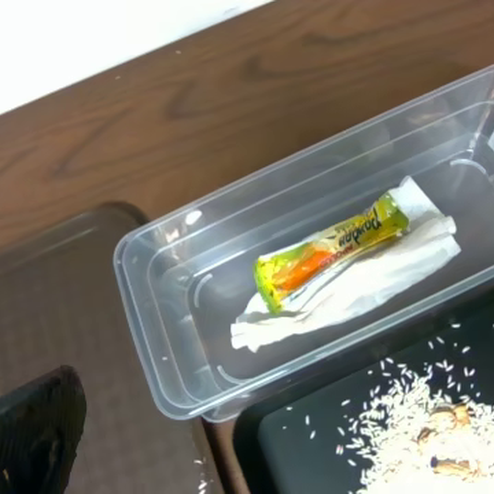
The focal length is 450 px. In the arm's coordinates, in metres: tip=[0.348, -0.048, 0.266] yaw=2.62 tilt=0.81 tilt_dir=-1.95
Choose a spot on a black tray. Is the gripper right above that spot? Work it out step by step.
Black tray: pixel (281, 457)
Going straight down, the gripper lands at: (349, 416)
Offset right in the picture ≈ -0.053 m
Offset up in the picture ≈ -0.030 m
Picture right, in the arm's axes = (cos(yaw), sin(yaw)) = (cos(2.62), sin(2.62)) = (-0.867, 0.498)
Picture up, in the arm's axes = (-sin(yaw), cos(yaw)) = (-0.498, -0.867)
Move = offset right × picture right + offset up × picture up = -0.053 × (-0.867, 0.498) + (-0.030) × (-0.498, -0.867) = (0.061, 0.000) m
Goal = tip + move = (0.348, -0.048) + (0.061, 0.000) = (0.409, -0.048) m
Distance to move = √(0.061² + 0.000²) = 0.061 m
Lined up (within 0.02 m)? 0.061 ≥ 0.02, so no
